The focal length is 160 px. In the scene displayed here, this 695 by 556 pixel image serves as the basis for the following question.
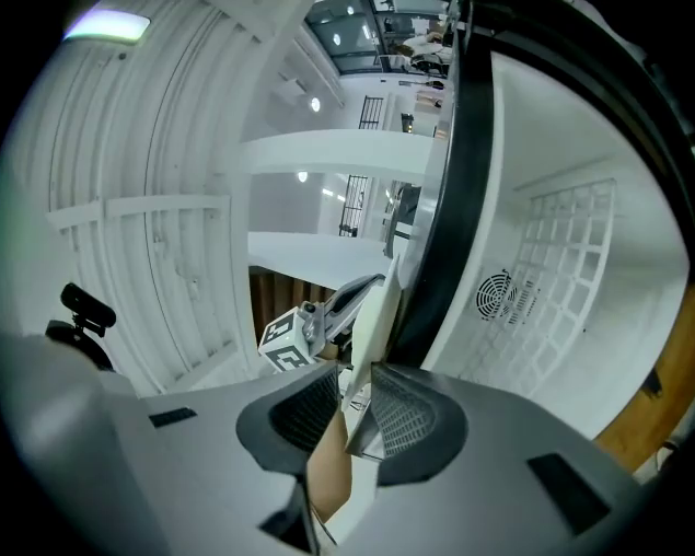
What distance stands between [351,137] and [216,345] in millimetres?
2607

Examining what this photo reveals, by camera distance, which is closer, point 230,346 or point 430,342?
point 430,342

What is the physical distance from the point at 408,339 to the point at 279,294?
8.130ft

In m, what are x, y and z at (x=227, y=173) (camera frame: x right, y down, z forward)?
(-1.141, -0.994, 1.211)

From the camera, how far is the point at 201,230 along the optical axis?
4.284ft

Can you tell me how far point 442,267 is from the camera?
3.50 inches

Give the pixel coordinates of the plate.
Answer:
(383, 309)

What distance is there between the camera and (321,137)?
0.837m

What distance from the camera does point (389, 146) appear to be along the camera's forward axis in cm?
72.8

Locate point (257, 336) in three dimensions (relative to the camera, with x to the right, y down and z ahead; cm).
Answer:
(-141.5, 91.6, 232.5)

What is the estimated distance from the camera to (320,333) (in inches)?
8.46

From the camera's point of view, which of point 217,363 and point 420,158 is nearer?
point 420,158

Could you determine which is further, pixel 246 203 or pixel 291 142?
pixel 246 203

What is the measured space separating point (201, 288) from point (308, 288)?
4.756 ft

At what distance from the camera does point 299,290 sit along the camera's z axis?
244.9 cm

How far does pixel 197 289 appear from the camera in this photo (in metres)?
1.406

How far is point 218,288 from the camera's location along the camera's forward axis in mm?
1603

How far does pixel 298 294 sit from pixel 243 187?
1.631 metres
